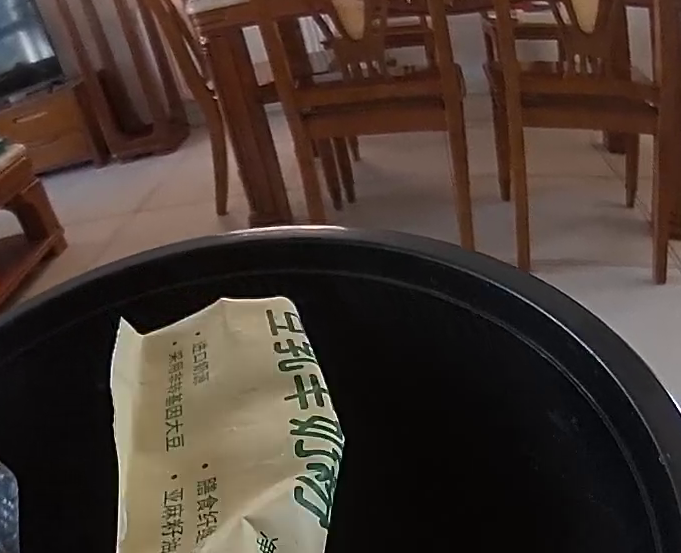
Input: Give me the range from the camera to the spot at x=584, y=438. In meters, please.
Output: 0.168
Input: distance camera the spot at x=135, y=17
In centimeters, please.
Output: 279.7
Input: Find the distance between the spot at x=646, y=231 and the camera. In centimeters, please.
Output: 172.4
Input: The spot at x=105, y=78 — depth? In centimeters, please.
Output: 300.2
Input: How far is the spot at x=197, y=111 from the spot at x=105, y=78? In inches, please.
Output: 21.1
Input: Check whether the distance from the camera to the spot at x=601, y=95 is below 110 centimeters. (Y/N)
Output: N
